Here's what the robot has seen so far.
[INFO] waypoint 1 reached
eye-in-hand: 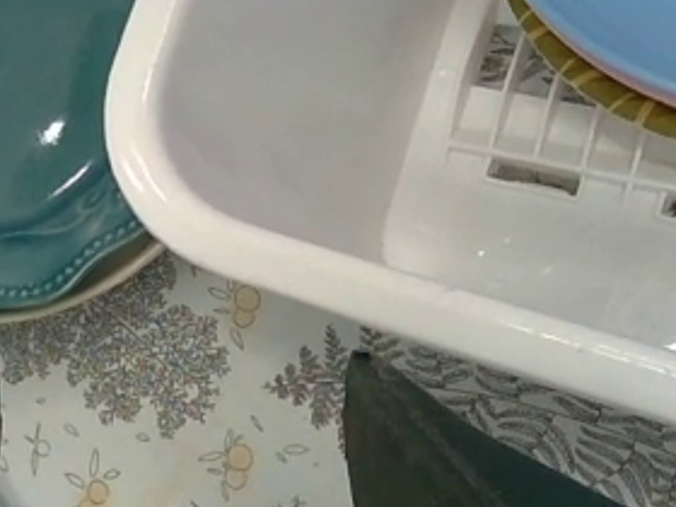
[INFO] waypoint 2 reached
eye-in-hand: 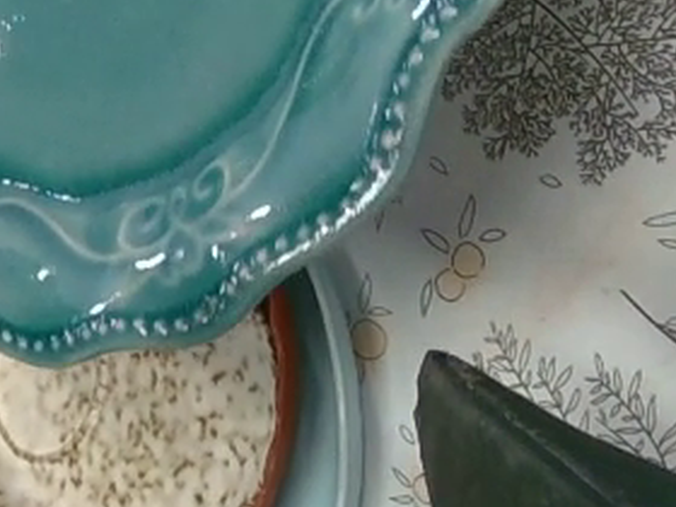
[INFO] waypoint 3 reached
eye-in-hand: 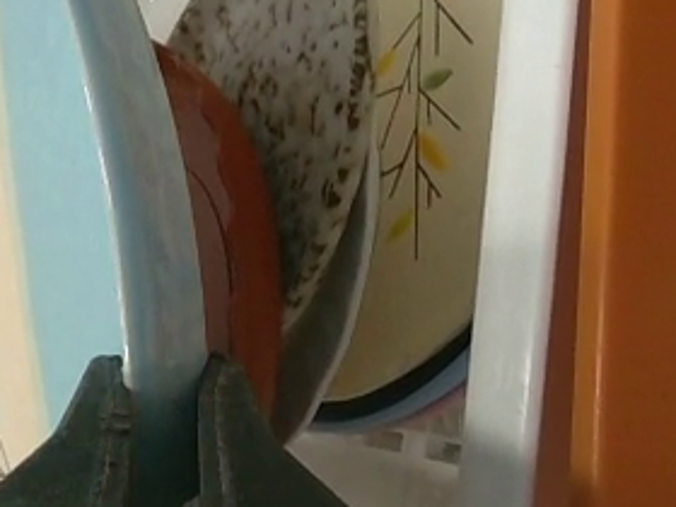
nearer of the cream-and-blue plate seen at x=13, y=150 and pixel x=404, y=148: cream-and-blue plate seen at x=13, y=150
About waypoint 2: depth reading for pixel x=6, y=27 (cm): 21.3
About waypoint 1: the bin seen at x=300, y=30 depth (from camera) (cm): 24.7
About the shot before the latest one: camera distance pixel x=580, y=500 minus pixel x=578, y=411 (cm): -13.1
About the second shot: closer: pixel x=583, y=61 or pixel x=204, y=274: pixel x=204, y=274
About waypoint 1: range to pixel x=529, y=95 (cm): 32.8
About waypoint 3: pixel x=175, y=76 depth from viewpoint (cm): 22.7
